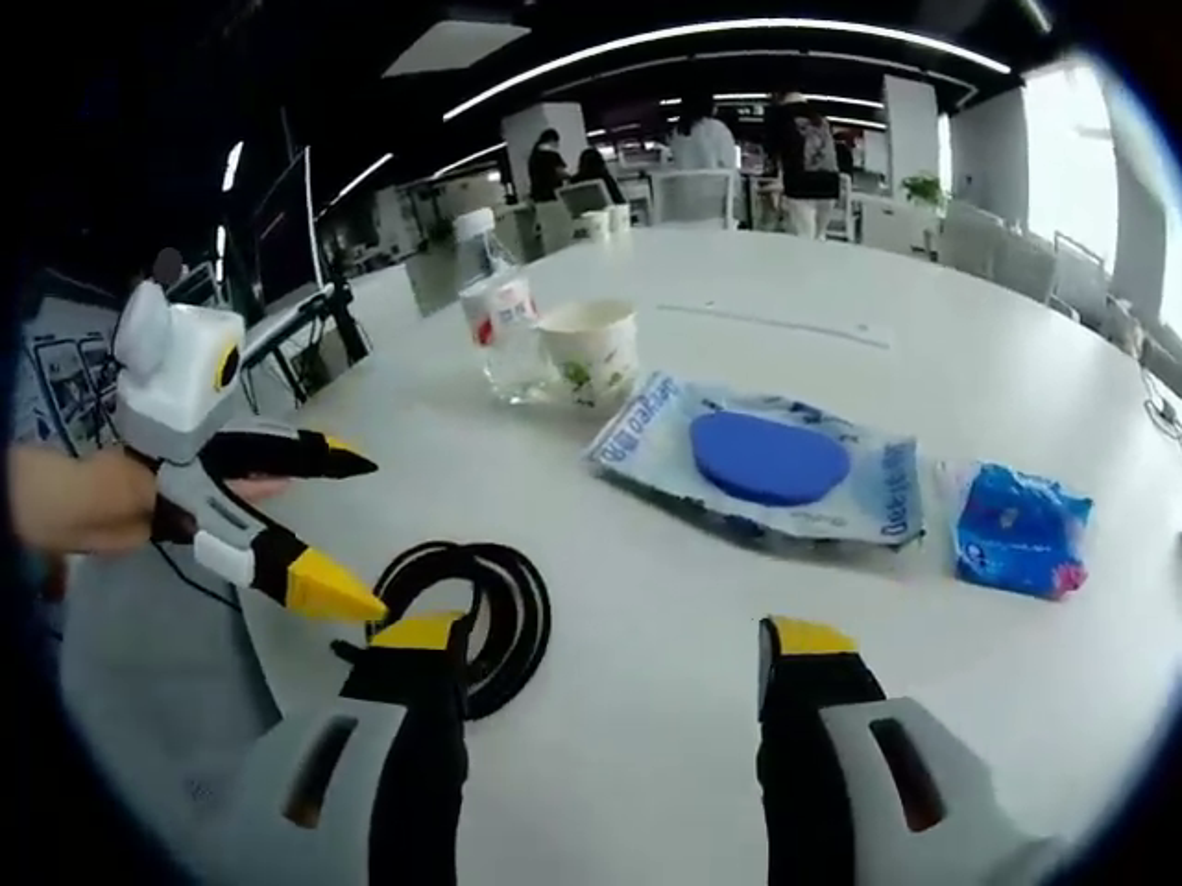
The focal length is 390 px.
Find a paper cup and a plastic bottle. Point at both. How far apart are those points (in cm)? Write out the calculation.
Paper cup: pixel (588, 336), depth ≈ 25.8 cm
Plastic bottle: pixel (490, 277), depth ≈ 27.8 cm
Difference across the image ≈ 10.0 cm
Depth difference = 27.8 - 25.8 = 2.0 cm
Straight-line distance = √(difference across the image² + depth difference²) = √(10.0² + 2.0²) = 10.2 cm
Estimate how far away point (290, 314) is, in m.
0.393
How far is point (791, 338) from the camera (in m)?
0.373
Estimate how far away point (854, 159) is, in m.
3.128
